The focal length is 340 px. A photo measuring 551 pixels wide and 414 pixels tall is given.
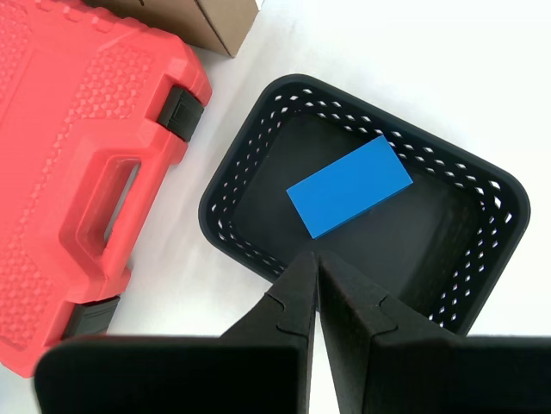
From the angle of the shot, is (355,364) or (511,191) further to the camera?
(511,191)

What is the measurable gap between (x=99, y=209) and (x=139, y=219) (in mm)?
42

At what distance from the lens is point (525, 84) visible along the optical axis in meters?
0.275

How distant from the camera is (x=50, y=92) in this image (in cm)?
26.1

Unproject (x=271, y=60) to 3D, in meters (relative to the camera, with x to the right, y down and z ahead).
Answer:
(-0.011, -0.134, 0.306)

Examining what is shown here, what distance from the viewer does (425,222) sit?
0.272 meters

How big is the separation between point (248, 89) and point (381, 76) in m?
0.119

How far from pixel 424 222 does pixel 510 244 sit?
7.2 centimetres

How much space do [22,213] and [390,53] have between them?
1.080ft

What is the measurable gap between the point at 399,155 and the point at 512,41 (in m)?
0.141

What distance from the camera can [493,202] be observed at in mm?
236

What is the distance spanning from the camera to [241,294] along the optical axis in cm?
28.8

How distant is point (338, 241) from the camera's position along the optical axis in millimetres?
279

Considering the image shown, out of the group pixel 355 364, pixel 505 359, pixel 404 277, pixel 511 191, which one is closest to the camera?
pixel 505 359

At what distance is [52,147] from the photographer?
25.8 cm

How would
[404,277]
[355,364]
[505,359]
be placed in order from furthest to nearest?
[404,277], [355,364], [505,359]

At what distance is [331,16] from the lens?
0.303m

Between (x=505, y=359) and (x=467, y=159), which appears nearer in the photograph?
(x=505, y=359)

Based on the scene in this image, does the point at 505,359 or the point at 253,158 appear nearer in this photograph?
the point at 505,359

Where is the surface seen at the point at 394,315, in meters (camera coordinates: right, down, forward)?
(0.021, 0.020, 0.064)

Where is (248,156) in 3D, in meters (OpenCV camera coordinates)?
(-0.028, -0.040, 0.264)

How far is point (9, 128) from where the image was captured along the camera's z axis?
265mm

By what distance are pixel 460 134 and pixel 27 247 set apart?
35.6 cm
